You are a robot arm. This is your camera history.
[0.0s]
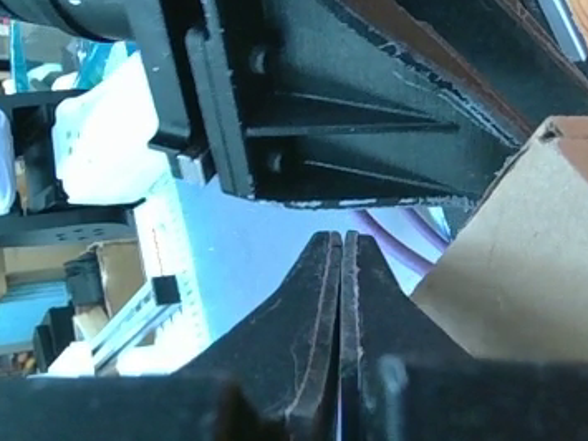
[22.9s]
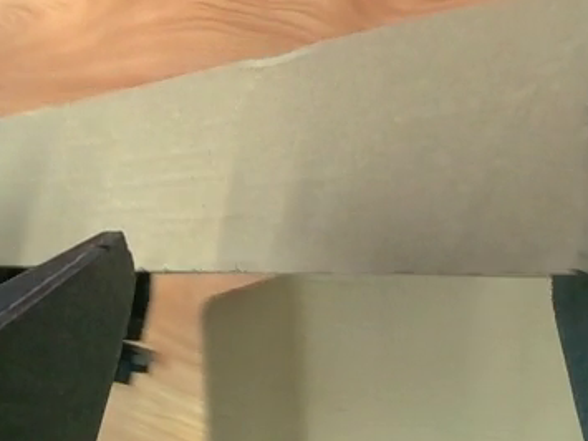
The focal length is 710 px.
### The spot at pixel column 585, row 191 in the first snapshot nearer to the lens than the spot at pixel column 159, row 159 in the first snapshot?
yes

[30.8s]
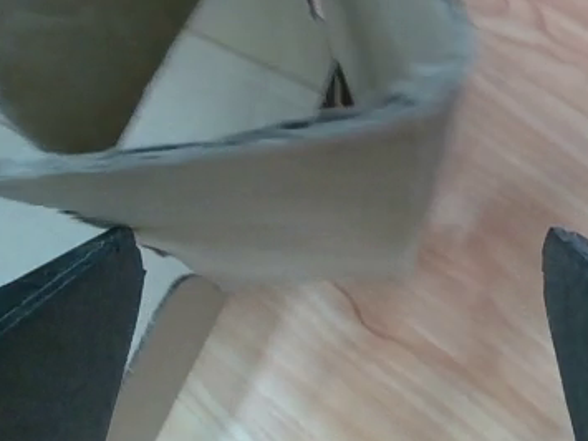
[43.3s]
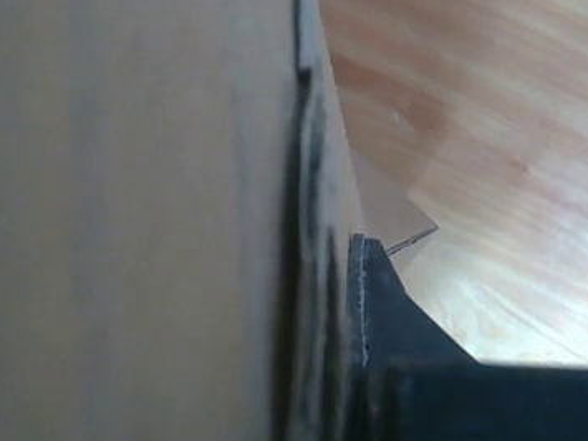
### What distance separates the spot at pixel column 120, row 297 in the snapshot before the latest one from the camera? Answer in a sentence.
It's about 13.6 centimetres away.

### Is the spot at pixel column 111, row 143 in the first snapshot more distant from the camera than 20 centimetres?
yes

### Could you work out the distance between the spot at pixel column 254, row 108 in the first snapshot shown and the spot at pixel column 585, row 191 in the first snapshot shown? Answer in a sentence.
The distance is about 7.9 centimetres.

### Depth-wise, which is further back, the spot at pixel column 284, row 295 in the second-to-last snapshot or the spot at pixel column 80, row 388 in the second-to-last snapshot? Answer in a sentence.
That's the spot at pixel column 284, row 295 in the second-to-last snapshot.

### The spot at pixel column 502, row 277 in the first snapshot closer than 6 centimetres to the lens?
no

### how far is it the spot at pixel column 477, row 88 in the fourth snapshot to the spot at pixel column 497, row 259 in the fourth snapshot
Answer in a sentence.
It's about 8.4 centimetres.

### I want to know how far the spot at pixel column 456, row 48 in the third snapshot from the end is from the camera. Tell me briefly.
Somewhere near 13.7 centimetres.

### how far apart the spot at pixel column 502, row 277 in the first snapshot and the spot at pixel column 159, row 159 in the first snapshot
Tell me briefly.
Estimated: 29.8 centimetres.

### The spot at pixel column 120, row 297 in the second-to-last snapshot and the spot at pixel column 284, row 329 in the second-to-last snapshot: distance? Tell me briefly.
Roughly 11.1 centimetres in a straight line.

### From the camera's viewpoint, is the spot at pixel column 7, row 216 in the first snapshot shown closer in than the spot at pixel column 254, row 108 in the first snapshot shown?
no

